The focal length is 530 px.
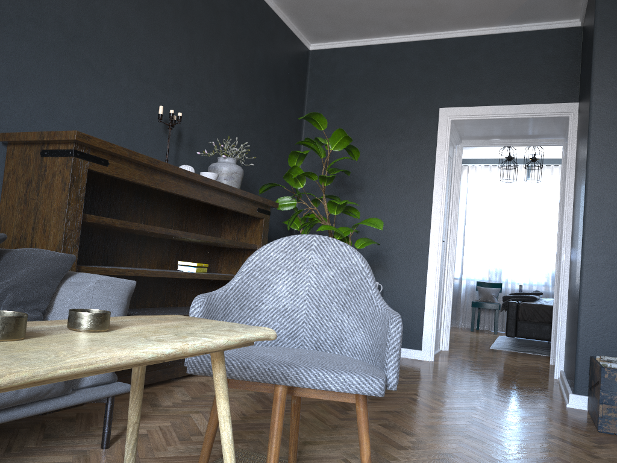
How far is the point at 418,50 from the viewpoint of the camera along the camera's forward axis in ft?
16.5

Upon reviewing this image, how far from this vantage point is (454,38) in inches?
193

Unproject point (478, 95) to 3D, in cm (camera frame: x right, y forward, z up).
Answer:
(152, 478, 129)

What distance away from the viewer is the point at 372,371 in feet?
4.99

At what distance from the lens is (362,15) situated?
476 centimetres

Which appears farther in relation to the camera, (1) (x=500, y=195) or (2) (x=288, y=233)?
(1) (x=500, y=195)

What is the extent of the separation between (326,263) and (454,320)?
7.73 m

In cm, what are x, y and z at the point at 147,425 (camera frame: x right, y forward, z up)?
(-65, 217, -75)

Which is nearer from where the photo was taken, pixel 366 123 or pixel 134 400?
pixel 134 400

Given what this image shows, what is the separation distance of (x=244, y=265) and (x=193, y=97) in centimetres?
223

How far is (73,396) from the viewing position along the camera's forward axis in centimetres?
168

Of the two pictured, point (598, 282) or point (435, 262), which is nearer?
point (598, 282)

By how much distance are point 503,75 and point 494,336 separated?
441 cm

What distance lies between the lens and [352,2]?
4.55 metres

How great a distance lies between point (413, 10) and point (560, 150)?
5.11 metres

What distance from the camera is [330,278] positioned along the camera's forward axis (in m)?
1.87

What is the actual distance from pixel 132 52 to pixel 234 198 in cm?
105

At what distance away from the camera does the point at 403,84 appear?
5059 mm

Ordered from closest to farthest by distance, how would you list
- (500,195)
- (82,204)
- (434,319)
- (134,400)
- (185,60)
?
(134,400) < (82,204) < (185,60) < (434,319) < (500,195)

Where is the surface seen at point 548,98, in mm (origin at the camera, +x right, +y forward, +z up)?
(2043, 4557, 1206)

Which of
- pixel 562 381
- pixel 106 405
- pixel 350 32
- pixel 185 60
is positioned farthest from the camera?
pixel 350 32

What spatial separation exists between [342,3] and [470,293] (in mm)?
5853

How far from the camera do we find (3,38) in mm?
2378
